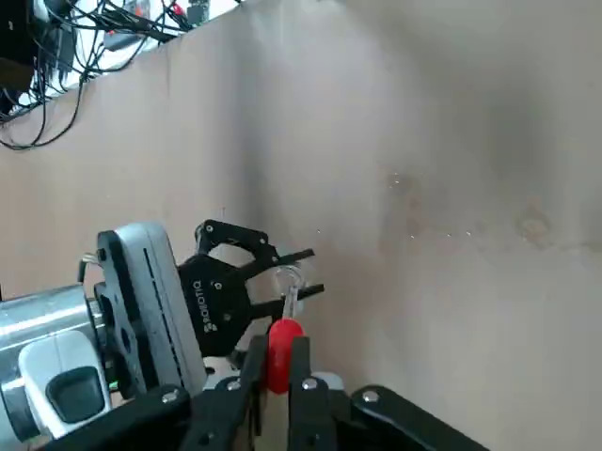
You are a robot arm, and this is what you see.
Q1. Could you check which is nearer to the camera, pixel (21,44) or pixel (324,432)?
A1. pixel (324,432)

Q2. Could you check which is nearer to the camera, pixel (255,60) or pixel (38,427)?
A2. pixel (38,427)

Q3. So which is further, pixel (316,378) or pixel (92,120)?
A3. pixel (92,120)

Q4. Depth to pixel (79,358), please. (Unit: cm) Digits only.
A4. 20.6

